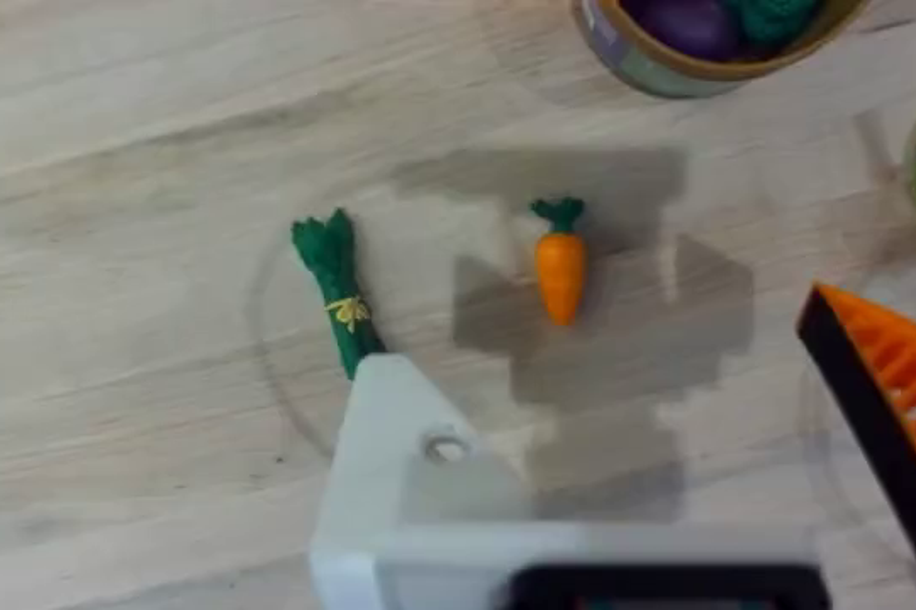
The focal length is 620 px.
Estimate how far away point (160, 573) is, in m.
0.390
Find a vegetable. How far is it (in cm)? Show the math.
Position in the image: (558, 275)
Edges: (556, 199), (561, 324)
Span in the image = sqrt((561 - 556)^2 + (324 - 199)^2) = 125 px
True span ≈ 7.6 cm
Distance from the camera = focal length * true span / span in the image = 620 * 7.6 / 125 = 37.7 cm
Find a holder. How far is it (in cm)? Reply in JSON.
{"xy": [636, 65], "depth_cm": 33.7}
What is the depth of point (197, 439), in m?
0.389
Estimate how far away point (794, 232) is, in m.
0.387
